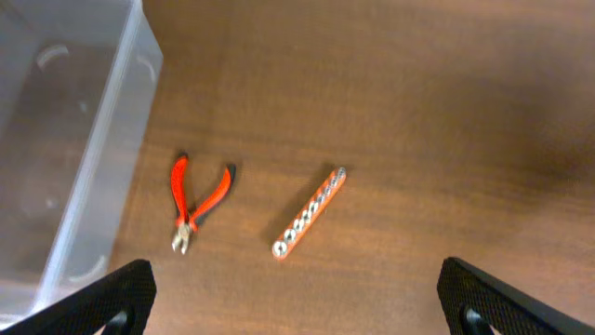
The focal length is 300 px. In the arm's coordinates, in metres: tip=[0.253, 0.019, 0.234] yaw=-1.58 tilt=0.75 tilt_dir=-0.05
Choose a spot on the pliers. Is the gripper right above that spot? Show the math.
Pliers: pixel (189, 221)
Going straight down, the gripper lands at: (287, 264)
Gap right in the image ≈ -0.107 m
Gap up in the image ≈ 0.042 m
Image right, in the arm's axes = (cos(yaw), sin(yaw)) = (cos(-1.58), sin(-1.58)) = (-0.009, -1.000)
Image up, in the arm's axes = (-sin(yaw), cos(yaw)) = (1.000, -0.009)
Move = gap right * image right + gap up * image up = -0.107 * (-0.009, -1.000) + 0.042 * (1.000, -0.009) = (0.043, 0.107) m
Goal = tip + move = (0.253, 0.019) + (0.043, 0.107) = (0.296, 0.126) m
Length of the move = sqrt(0.043^2 + 0.107^2) = 0.115 m
Lined up (within 0.02 m)? 0.115 >= 0.02, so no
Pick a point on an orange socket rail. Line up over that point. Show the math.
Orange socket rail: pixel (307, 217)
Going straight down, the gripper lands at: (287, 264)
Gap right in the image ≈ 0.021 m
Gap up in the image ≈ 0.049 m
Image right, in the arm's axes = (cos(yaw), sin(yaw)) = (cos(-1.58), sin(-1.58)) = (-0.009, -1.000)
Image up, in the arm's axes = (-sin(yaw), cos(yaw)) = (1.000, -0.009)
Move = gap right * image right + gap up * image up = 0.021 * (-0.009, -1.000) + 0.049 * (1.000, -0.009) = (0.049, -0.021) m
Goal = tip + move = (0.253, 0.019) + (0.049, -0.021) = (0.302, -0.002) m
Length of the move = sqrt(0.049^2 + (-0.021)^2) = 0.053 m
Lined up before moving (within 0.02 m)? 0.053 >= 0.02, so no
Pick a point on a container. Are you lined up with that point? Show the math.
Container: pixel (81, 57)
Going straight down, the gripper lands at: (287, 264)
Gap right in the image ≈ -0.271 m
Gap up in the image ≈ 0.250 m
Image right, in the arm's axes = (cos(yaw), sin(yaw)) = (cos(-1.58), sin(-1.58)) = (-0.009, -1.000)
Image up, in the arm's axes = (-sin(yaw), cos(yaw)) = (1.000, -0.009)
Move = gap right * image right + gap up * image up = -0.271 * (-0.009, -1.000) + 0.250 * (1.000, -0.009) = (0.252, 0.269) m
Goal = tip + move = (0.253, 0.019) + (0.252, 0.269) = (0.505, 0.288) m
Length of the move = sqrt(0.252^2 + 0.269^2) = 0.369 m
Lined up (within 0.02 m)? 0.369 >= 0.02, so no
